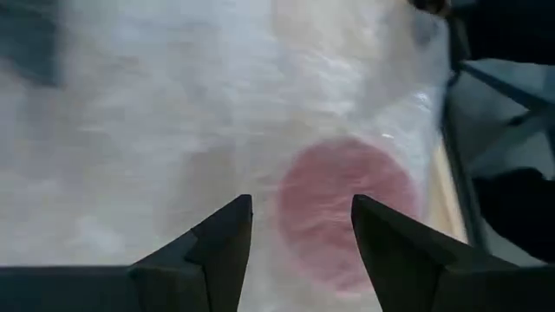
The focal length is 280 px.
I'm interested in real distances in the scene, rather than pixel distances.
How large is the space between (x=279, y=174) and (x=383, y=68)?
0.156m

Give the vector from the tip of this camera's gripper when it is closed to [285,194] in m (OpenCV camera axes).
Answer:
(-0.005, 0.015, 0.156)

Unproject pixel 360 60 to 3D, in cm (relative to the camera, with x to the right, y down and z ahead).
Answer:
(8.4, -10.3, 29.2)

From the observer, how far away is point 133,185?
0.837 ft

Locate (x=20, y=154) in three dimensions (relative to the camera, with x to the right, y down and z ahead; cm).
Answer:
(-23.4, -0.4, 25.0)

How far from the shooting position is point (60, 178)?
0.821ft

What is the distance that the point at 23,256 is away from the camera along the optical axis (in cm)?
23.9

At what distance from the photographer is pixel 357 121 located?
0.282 metres

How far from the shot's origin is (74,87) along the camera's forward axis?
0.862ft

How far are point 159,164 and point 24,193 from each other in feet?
0.385

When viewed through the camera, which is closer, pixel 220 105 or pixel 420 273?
pixel 420 273

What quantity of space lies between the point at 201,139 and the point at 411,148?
0.681 ft

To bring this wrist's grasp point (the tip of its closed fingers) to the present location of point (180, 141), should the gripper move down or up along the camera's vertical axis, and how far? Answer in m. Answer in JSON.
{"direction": "up", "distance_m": 0.035}

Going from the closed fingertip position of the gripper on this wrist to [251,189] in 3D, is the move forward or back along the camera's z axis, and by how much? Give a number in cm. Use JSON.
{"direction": "forward", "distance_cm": 15.4}

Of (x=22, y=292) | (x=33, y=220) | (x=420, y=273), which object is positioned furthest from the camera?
(x=33, y=220)

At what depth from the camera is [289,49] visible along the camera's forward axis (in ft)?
0.941

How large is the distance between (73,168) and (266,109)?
185 millimetres

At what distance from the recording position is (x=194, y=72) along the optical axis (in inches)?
10.84

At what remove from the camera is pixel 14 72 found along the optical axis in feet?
0.854

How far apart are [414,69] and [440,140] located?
79mm

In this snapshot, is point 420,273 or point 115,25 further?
point 115,25

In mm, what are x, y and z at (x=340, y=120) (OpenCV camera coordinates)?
(60, -38, 280)

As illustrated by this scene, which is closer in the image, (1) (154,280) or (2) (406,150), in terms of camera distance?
(1) (154,280)

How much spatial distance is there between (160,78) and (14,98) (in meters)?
0.132

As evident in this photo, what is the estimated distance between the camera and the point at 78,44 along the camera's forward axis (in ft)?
0.882

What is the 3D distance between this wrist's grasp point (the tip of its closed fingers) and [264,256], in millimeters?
164

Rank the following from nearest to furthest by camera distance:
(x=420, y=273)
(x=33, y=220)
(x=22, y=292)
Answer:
(x=22, y=292) < (x=420, y=273) < (x=33, y=220)
